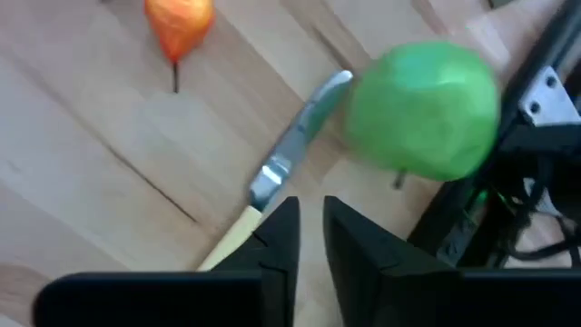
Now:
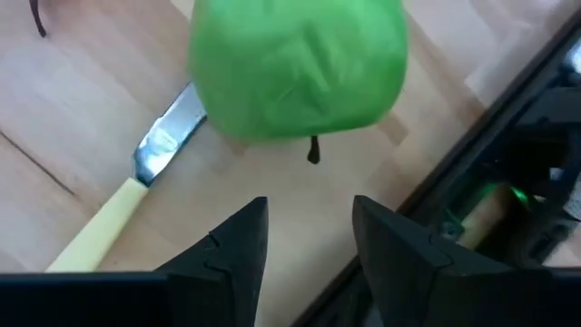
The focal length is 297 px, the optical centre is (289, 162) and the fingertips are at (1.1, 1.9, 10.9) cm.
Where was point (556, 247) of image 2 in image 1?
[525, 232]
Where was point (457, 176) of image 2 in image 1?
[467, 187]
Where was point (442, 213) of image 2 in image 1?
[462, 212]
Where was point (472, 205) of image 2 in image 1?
[476, 206]
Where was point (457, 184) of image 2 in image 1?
[467, 192]
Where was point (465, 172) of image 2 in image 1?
[471, 184]
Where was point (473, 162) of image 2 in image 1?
[475, 176]
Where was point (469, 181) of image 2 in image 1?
[474, 190]
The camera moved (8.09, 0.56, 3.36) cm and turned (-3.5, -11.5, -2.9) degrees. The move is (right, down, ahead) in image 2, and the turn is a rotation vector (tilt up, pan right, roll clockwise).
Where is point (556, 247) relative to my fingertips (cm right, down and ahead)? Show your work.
Same point in image 1: (525, 232)
Lens distortion: small
Corrected for the turn = (525, 232) rotated by (3.5, 11.5, 2.9) degrees = (633, 242)
Shift in x = 633 - 556 = 77 px
Pixels from centre = 633 - 289 = 344 px
Depth = (focal length · move right - pixels from centre · move ahead) / shift = (297 · 8.09 - 344 · 3.36) / 77 = (2402.73 - 1155.84) / 77 = 1246.89 / 77 = 16.2 cm
Right of the camera ≈ 14.8 cm
Down from the camera ≈ 4.7 cm
Offset = (right, down, depth) - fingertips = (14.8, 4.7, 16.2) - (1.1, 1.9, 10.9) = (13.7, 2.8, 5.3) cm
Between the fingers? no
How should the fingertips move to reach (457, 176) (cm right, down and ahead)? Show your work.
Same point in image 1: (467, 187)
Lens distortion: small
Corrected for the turn = (467, 187) rotated by (3.5, 11.5, 2.9) degrees = (558, 183)
Shift in x = 558 - 457 = 101 px
Pixels from centre = 558 - 289 = 269 px
Depth = (focal length · move right - pixels from centre · move ahead) / shift = (297 · 8.09 - 269 · 3.36) / 101 = (2402.73 - 903.84) / 101 = 1498.89 / 101 = 14.8 cm
Right of the camera = (x - centre x) · depth / focal length = (457 - 289) · 14.8 / 297 = 8.4 cm
Down from the camera = (y - centre y) · depth / focal length = (176 - 162) · 14.8 / 297 = 0.7 cm
Offset = (right, down, depth) - fingertips = (8.4, 0.7, 14.8) - (1.1, 1.9, 10.9) = (7.3, -1.2, 3.9) cm
Between the fingers? no
